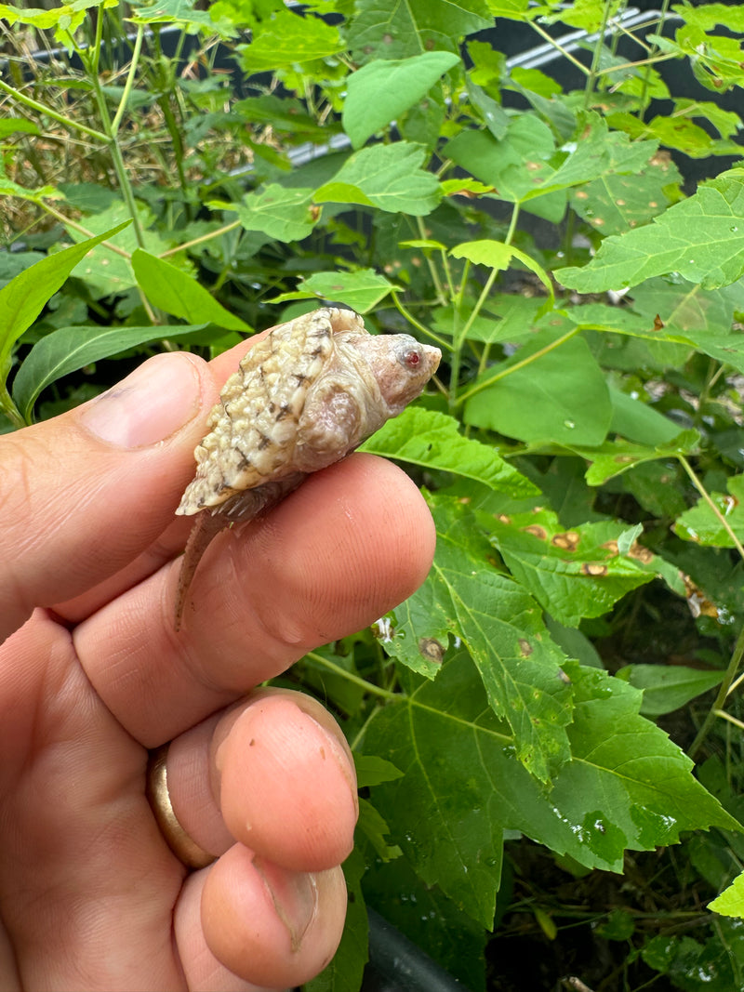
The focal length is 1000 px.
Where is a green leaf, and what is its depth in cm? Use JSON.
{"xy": [504, 793], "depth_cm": 20.2}
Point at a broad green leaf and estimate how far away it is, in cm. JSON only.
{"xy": [487, 638], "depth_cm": 19.7}
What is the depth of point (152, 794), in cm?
21.1
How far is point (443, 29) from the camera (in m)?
0.25
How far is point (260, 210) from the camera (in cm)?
25.4
